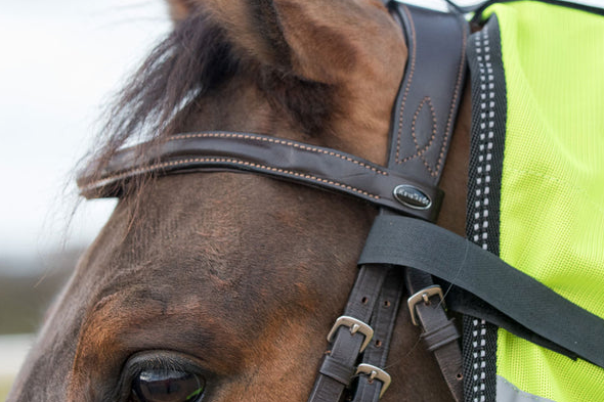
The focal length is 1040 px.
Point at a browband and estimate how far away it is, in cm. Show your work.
Location: (271, 165)
Endpoints: (84, 174), (440, 192)
Size in pixels = sqrt((440 - 84)^2 + (192 - 174)^2) = 356 px
Actual size ≈ 21.1 cm
Distance from the camera = focal length * actual size / size in pixels = 1040 * 21.1 / 356 = 61.6 cm
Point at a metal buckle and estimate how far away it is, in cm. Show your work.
Location: (353, 329)
Endpoints: (334, 323), (373, 336)
Size in pixels = sqrt((373 - 334)^2 + (336 - 323)^2) = 41 px
Actual size ≈ 2.3 cm
Distance from the camera = focal length * actual size / size in pixels = 1040 * 2.3 / 41 = 58.3 cm
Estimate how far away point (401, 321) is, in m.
0.59
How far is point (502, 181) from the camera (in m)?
0.58
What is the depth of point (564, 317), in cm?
56.8
